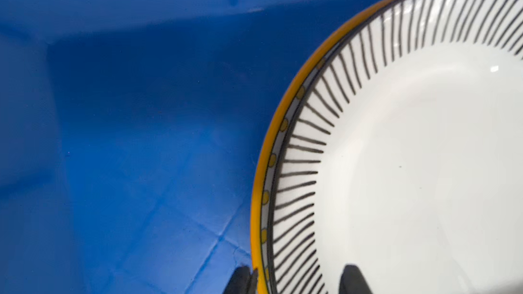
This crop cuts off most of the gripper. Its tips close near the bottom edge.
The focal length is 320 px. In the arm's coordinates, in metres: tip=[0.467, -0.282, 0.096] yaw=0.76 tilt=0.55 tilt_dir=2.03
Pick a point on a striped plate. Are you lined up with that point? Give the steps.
Striped plate: pixel (473, 160)
Spot straight below the gripper: (278, 253)
Gap right in the picture ≈ 0.105 m
Gap up in the picture ≈ 0.027 m
Picture right, in the arm's axes = (cos(yaw), sin(yaw)) = (cos(0.76), sin(0.76)) = (0.725, 0.689)
Picture up, in the arm's axes = (-sin(yaw), cos(yaw)) = (-0.689, 0.725)
Move = gap right × picture right + gap up × picture up = 0.105 × (0.725, 0.689) + 0.027 × (-0.689, 0.725) = (0.058, 0.092) m
New position = tip + move = (0.467, -0.282) + (0.058, 0.092) = (0.525, -0.190) m
Distance to move = √(0.058² + 0.092²) = 0.109 m
Lined up (within 0.02 m)? 0.109 ≥ 0.02, so no
